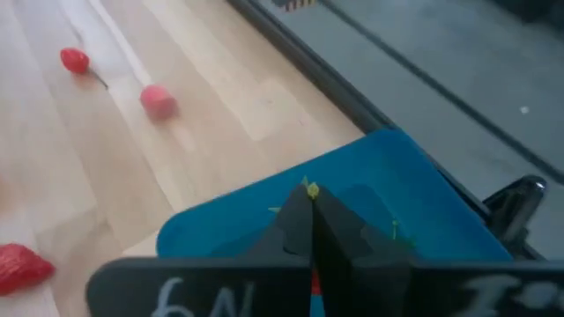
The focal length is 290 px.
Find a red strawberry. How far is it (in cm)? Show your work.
Location: (75, 60)
Endpoints: (74, 48), (74, 72)
Span in pixels = 72 − 48 = 24 px
Physical span ≈ 2.4 cm
Distance = focal length × physical span / span in pixels = 290 × 2.4 / 24 = 29.0 cm
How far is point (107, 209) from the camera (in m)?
0.234
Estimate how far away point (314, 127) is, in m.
0.299
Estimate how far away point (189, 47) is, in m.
0.348
